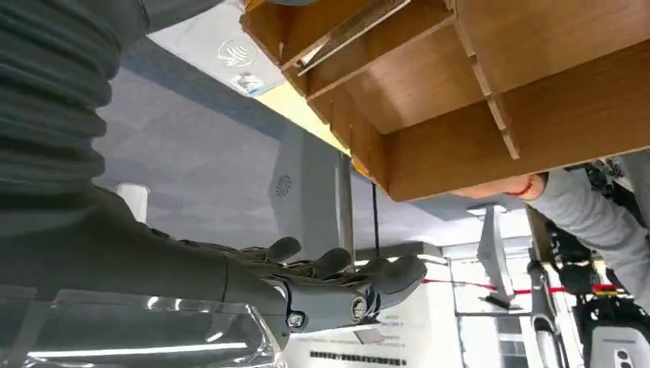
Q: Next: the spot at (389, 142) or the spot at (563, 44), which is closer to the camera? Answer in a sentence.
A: Looking at the spot at (389, 142) and the spot at (563, 44), what sits nearer the lens is the spot at (563, 44).
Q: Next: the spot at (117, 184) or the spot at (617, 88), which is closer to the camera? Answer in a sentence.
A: Looking at the spot at (117, 184) and the spot at (617, 88), what sits nearer the lens is the spot at (617, 88).
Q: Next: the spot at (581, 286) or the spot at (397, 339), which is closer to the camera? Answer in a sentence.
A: Looking at the spot at (581, 286) and the spot at (397, 339), what sits nearer the lens is the spot at (581, 286).
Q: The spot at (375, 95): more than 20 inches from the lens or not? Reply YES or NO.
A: NO.
